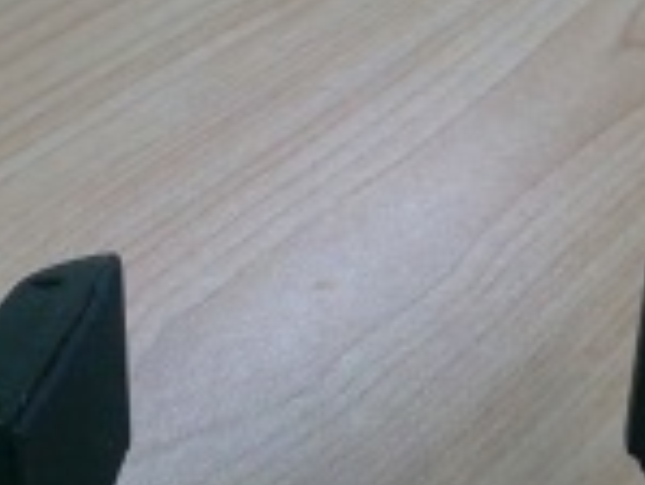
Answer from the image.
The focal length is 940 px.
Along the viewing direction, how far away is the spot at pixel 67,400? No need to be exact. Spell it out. Eight centimetres
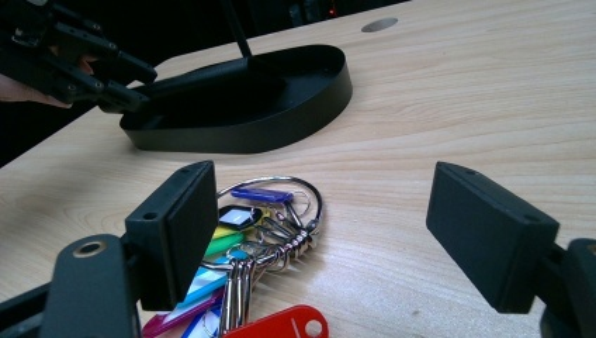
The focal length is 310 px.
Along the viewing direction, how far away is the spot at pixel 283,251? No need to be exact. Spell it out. Fifteen centimetres
